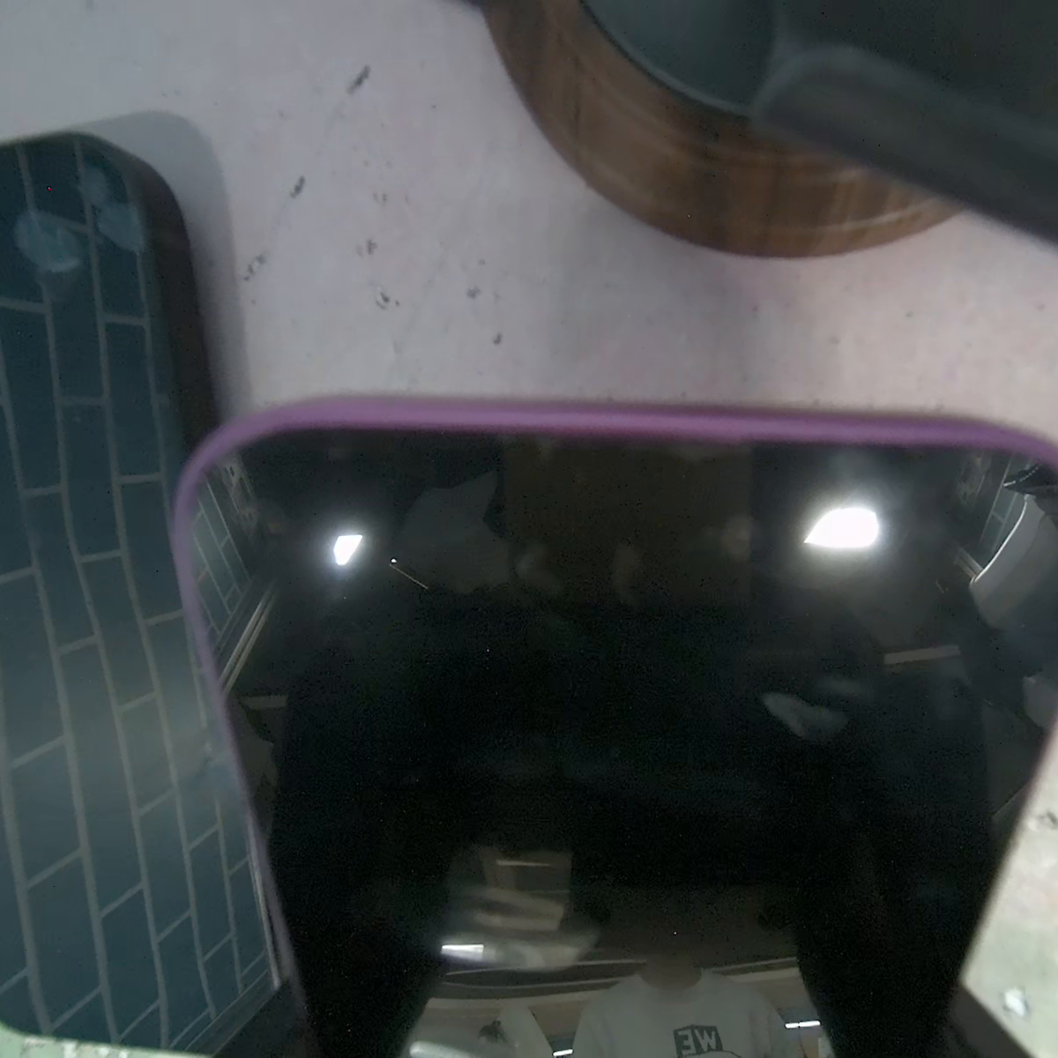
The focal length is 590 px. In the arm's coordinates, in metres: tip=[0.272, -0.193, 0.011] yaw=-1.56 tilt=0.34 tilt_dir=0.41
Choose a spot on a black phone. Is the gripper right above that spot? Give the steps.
Black phone: at (26, 587)
Where the gripper would land: (611, 889)
Gap right in the image ≈ -0.102 m
Gap up in the image ≈ 0.047 m
Image right, in the arm's axes = (cos(yaw), sin(yaw)) = (cos(-1.56), sin(-1.56)) = (0.011, -1.000)
Image up, in the arm's axes = (-sin(yaw), cos(yaw)) = (1.000, 0.011)
Move = gap right × image right + gap up × image up = -0.102 × (0.011, -1.000) + 0.047 × (1.000, 0.011) = (0.046, 0.103) m
New position = tip + move = (0.272, -0.193) + (0.046, 0.103) = (0.318, -0.090) m
Distance to move = √(0.046² + 0.103²) = 0.113 m
Lined up (within 0.02 m)? 0.113 ≥ 0.02, so no
